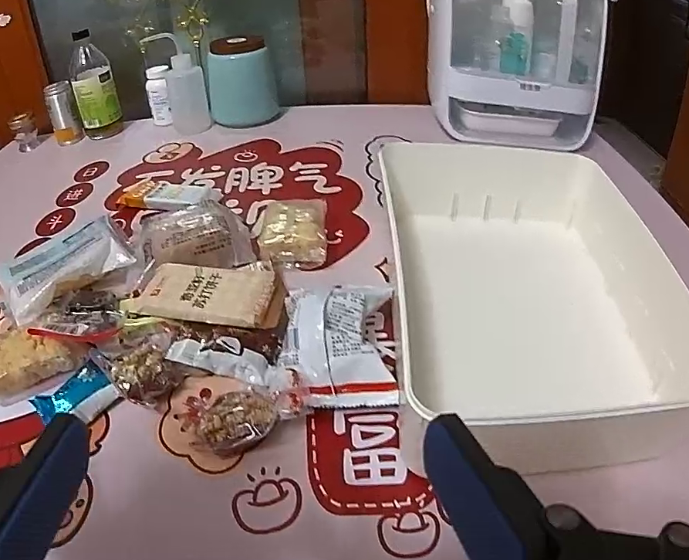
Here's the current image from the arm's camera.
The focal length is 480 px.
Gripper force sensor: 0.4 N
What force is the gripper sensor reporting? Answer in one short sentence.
The gripper force sensor reports 0.4 N.
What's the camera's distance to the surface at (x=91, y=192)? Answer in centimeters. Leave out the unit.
57.6
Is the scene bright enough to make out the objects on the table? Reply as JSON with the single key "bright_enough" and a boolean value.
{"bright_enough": true}
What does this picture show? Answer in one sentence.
A pile of individually wrapped snacks sits beside an empty white bin on a pink table with red printed designs, with bottles and containers at the back and dark gripper fingers at the bottom edge.
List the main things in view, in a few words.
Packaged snacks, white bin, bottles, teal canister, table
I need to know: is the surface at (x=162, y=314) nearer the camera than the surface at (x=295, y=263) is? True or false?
true
